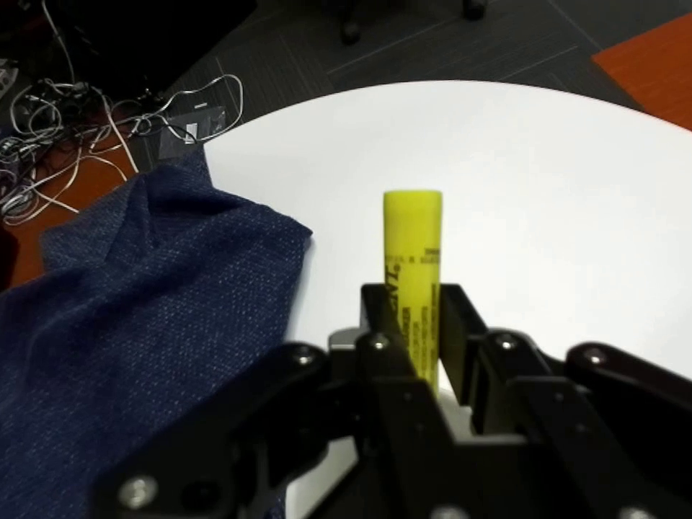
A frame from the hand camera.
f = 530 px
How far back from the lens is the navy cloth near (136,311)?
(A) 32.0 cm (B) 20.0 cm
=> A
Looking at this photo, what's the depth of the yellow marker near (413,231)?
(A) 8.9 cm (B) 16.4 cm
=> B
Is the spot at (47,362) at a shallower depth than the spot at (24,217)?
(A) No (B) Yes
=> B
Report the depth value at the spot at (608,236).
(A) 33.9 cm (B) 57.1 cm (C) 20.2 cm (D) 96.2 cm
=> A
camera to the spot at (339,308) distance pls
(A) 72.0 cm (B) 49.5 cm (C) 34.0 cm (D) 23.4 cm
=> C
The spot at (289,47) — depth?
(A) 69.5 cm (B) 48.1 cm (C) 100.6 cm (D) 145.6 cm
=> D
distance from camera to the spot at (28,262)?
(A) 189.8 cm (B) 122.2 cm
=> B
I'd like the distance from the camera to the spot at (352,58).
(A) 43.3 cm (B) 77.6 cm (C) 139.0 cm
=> C
